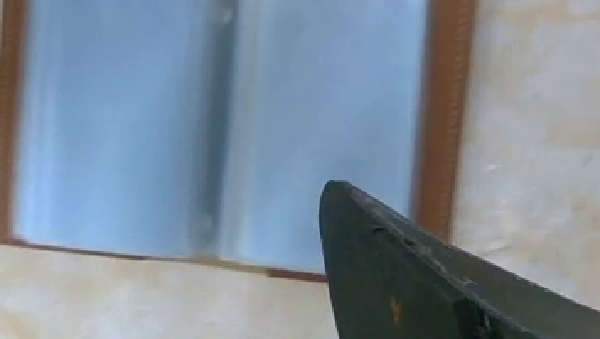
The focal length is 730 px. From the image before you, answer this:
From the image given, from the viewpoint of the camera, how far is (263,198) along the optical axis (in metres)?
0.256

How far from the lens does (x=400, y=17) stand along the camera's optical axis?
0.241 m

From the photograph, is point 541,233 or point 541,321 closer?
point 541,321

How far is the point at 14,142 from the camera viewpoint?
0.795 feet

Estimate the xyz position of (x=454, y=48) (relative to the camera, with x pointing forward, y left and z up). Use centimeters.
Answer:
(24.5, -4.8, 3.9)

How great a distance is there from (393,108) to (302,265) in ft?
0.198

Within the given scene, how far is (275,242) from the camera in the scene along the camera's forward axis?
0.256 metres

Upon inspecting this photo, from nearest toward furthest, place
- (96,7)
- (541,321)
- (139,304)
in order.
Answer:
(541,321)
(96,7)
(139,304)

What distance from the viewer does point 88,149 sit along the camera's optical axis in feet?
0.802

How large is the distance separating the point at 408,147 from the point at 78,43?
11.6 cm

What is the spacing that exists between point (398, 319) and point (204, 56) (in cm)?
15.1

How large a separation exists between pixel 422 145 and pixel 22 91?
13.6 centimetres

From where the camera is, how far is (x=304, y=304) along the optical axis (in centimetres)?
26.5

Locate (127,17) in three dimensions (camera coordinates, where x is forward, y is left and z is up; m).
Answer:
(0.239, 0.058, 0.051)

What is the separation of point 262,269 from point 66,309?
77 mm

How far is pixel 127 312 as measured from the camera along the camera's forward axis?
0.269 m

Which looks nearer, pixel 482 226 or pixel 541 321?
pixel 541 321

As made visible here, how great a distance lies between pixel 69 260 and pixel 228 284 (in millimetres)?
60

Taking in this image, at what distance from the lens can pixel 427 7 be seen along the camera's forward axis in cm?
24.2

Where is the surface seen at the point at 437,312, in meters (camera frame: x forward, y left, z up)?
(0.099, -0.016, -0.018)

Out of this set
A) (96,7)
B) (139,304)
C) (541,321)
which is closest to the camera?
(541,321)

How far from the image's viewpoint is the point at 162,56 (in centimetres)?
24.2

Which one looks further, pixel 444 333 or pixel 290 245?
pixel 290 245
